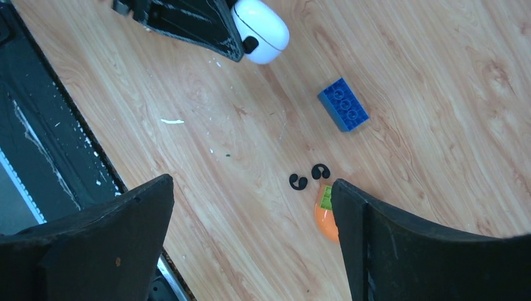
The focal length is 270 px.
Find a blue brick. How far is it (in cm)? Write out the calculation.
Pixel: (345, 110)
Edge pixels: (329, 86), (356, 126)
Size in pixels = sqrt((356 - 329)^2 + (126 - 86)^2) = 48 px
Physical size: about 6.5 cm
Distance = focal length * physical size / size in pixels = 270 * 6.5 / 48 = 36.6 cm
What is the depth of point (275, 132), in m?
0.392
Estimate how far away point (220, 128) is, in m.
0.393
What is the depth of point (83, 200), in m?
0.396
